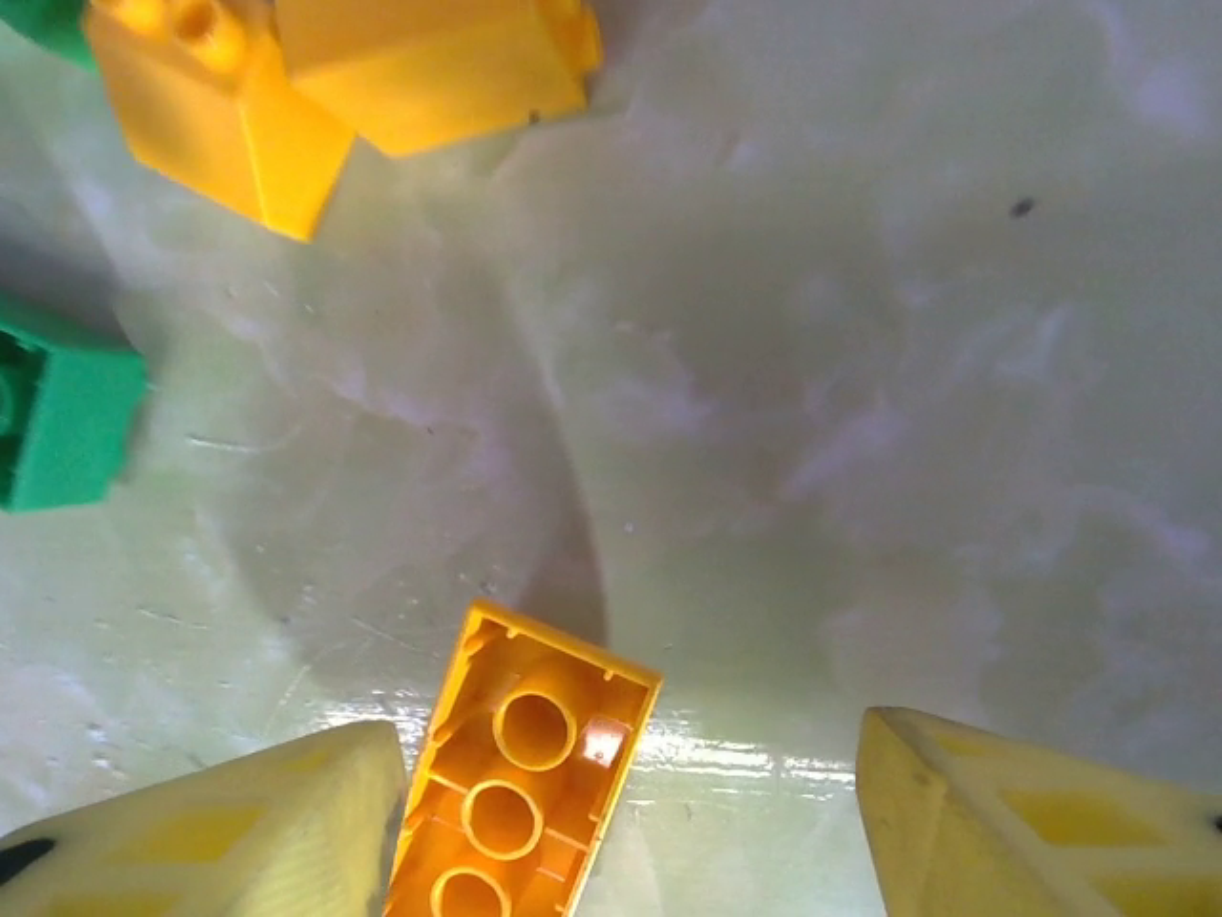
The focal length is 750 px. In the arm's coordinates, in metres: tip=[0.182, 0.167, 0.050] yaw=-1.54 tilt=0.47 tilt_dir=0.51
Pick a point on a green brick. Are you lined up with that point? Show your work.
Green brick: at (73, 386)
Where the gripper would land: (663, 690)
Error right in the image ~ -0.104 m
Error up in the image ~ 0.051 m
Image right, in the arm's axes = (cos(yaw), sin(yaw)) = (cos(-1.54), sin(-1.54)) = (0.031, -1.000)
Image up, in the arm's axes = (-sin(yaw), cos(yaw)) = (1.000, 0.031)
Move = error right * image right + error up * image up = -0.104 * (0.031, -1.000) + 0.051 * (1.000, 0.031) = (0.048, 0.106) m
Target = tip + move = (0.182, 0.167) + (0.048, 0.106) = (0.230, 0.273) m
Length of the move = sqrt(0.048**2 + 0.106**2) = 0.116 m
Lined up (within 0.02 m)? 0.116 >= 0.02, so no
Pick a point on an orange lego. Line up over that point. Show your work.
Orange lego: at (541, 717)
Where the gripper would land: (663, 690)
Error right in the image ~ -0.020 m
Error up in the image ~ -0.005 m
Image right, in the arm's axes = (cos(yaw), sin(yaw)) = (cos(-1.54), sin(-1.54)) = (0.031, -1.000)
Image up, in the arm's axes = (-sin(yaw), cos(yaw)) = (1.000, 0.031)
Move = error right * image right + error up * image up = -0.020 * (0.031, -1.000) + (-0.005) * (1.000, 0.031) = (-0.006, 0.020) m
Target = tip + move = (0.182, 0.167) + (-0.006, 0.020) = (0.176, 0.187) m
Length of the move = sqrt((-0.006)**2 + 0.020**2) = 0.021 m
Lined up before the move (within 0.02 m)? 0.021 >= 0.02, so no
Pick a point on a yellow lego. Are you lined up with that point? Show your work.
Yellow lego: at (422, 75)
Where the gripper would land: (663, 690)
Error right in the image ~ -0.033 m
Error up in the image ~ 0.095 m
Image right, in the arm's axes = (cos(yaw), sin(yaw)) = (cos(-1.54), sin(-1.54)) = (0.031, -1.000)
Image up, in the arm's axes = (-sin(yaw), cos(yaw)) = (1.000, 0.031)
Move = error right * image right + error up * image up = -0.033 * (0.031, -1.000) + 0.095 * (1.000, 0.031) = (0.094, 0.036) m
Target = tip + move = (0.182, 0.167) + (0.094, 0.036) = (0.276, 0.203) m
Length of the move = sqrt(0.094**2 + 0.036**2) = 0.101 m
Lined up (within 0.02 m)? 0.101 >= 0.02, so no
